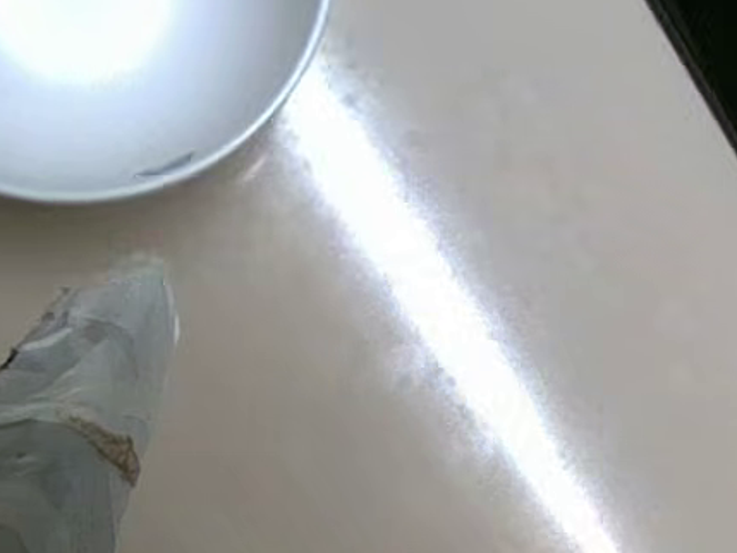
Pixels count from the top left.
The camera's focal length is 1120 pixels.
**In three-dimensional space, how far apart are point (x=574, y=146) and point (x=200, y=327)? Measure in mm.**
120 mm.

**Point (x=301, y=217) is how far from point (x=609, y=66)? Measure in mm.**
102 mm.

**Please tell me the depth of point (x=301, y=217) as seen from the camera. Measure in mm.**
317 mm.

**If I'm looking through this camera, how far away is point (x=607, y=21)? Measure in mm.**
333 mm.

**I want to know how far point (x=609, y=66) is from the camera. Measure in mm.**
333 mm.

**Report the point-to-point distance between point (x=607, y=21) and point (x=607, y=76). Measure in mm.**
16 mm.

